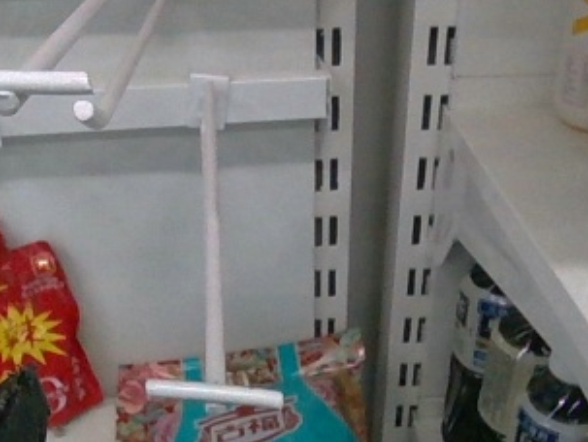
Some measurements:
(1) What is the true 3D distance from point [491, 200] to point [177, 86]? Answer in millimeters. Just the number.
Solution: 208
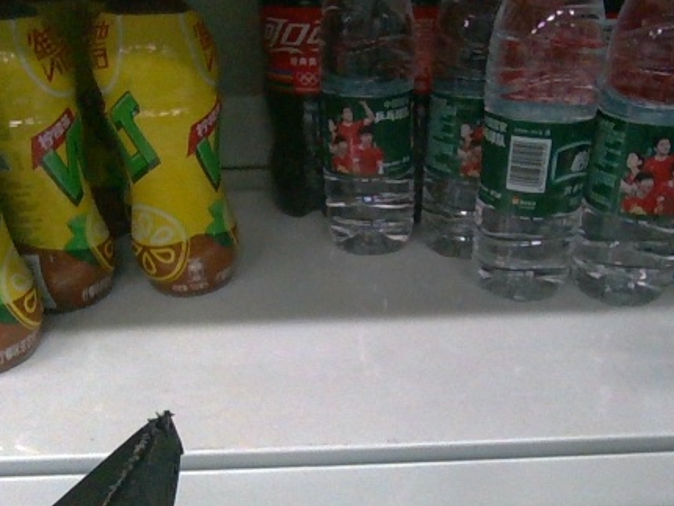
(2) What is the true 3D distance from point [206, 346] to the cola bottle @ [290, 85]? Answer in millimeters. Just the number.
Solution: 206
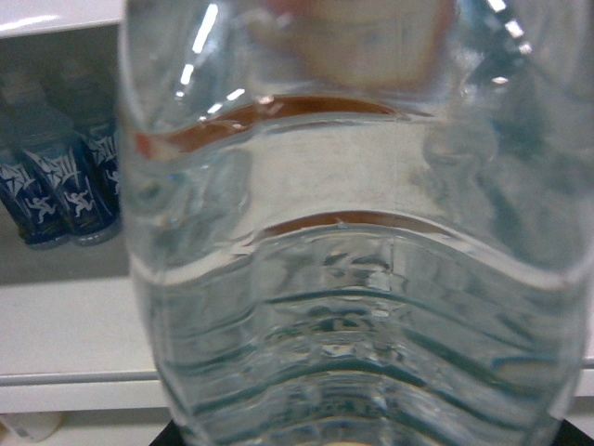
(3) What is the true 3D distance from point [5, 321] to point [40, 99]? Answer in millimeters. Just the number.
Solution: 258
